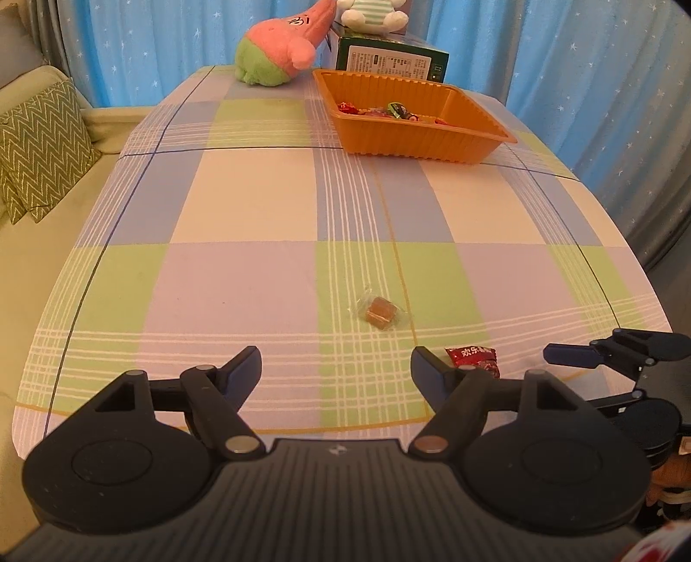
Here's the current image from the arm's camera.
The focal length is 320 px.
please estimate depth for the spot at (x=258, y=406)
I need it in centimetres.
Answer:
Approximately 20.8 cm.
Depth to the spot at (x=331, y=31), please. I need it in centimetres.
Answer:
51.1 cm, roughly.
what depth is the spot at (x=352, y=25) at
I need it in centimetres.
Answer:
The depth is 43.3 cm.
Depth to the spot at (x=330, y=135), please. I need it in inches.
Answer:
Depth: 17.5 in.
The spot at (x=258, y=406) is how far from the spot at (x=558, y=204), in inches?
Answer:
I get 20.2 in.
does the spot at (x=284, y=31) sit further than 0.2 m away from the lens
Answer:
yes
